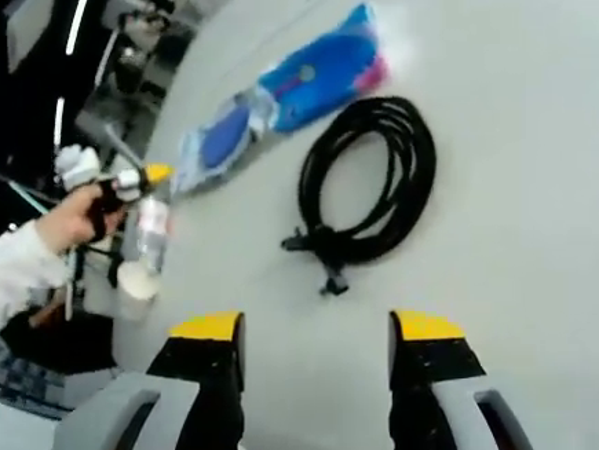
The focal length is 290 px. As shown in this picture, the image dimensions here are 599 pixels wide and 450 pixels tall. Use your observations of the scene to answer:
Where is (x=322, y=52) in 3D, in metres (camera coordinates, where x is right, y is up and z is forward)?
(0.020, 0.151, 0.226)

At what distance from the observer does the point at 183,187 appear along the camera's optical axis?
393mm

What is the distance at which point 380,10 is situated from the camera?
0.716 ft

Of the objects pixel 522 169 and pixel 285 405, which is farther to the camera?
pixel 285 405

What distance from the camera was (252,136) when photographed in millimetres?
275

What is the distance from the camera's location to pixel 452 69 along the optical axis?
0.505 feet

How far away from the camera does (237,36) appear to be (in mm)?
509

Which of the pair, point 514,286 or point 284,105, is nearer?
point 514,286

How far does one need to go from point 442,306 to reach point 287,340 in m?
0.114

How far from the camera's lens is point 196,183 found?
1.206 ft

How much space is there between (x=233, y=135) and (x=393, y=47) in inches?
8.18

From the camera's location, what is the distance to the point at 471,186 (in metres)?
0.135

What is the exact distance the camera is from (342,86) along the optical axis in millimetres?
214

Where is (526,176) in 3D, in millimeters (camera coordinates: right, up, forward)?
(113, 20, 112)

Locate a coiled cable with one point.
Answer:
(365, 187)

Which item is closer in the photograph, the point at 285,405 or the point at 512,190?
the point at 512,190

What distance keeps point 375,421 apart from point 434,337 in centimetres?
9.7

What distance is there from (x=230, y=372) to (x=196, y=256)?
28.6 centimetres
